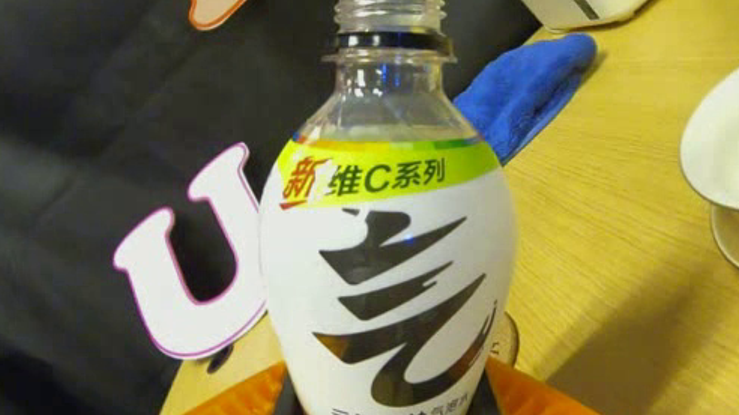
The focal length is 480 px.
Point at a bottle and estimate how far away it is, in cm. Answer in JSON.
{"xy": [385, 193], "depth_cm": 8.7}
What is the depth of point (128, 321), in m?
0.651
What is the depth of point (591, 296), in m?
0.192
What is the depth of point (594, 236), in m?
0.229
